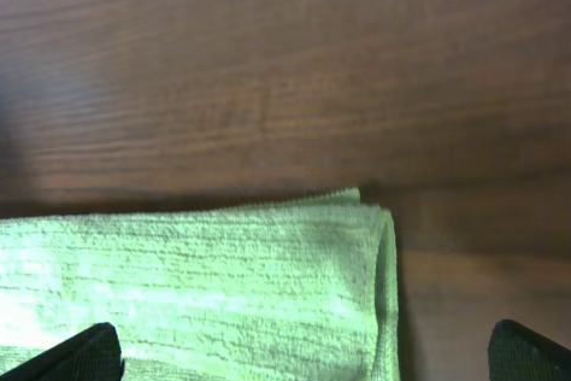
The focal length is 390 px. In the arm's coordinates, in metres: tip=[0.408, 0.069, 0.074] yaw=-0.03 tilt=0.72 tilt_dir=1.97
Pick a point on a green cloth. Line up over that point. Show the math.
Green cloth: pixel (242, 293)
Spot straight below the gripper: (355, 331)
Offset right in the image ~ -0.048 m
Offset up in the image ~ 0.015 m
Image right, in the arm's axes = (cos(yaw), sin(yaw)) = (cos(-0.03), sin(-0.03)) = (1.000, -0.030)
Image up, in the arm's axes = (-sin(yaw), cos(yaw)) = (0.030, 1.000)
Move = offset right * image right + offset up * image up = -0.048 * (1.000, -0.030) + 0.015 * (0.030, 1.000) = (-0.048, 0.016) m
New position = tip + move = (0.408, 0.069) + (-0.048, 0.016) = (0.360, 0.085) m
Distance to move = sqrt((-0.048)**2 + 0.016**2) = 0.051 m
Lined up to begin with (within 0.02 m)? 0.051 >= 0.02, so no
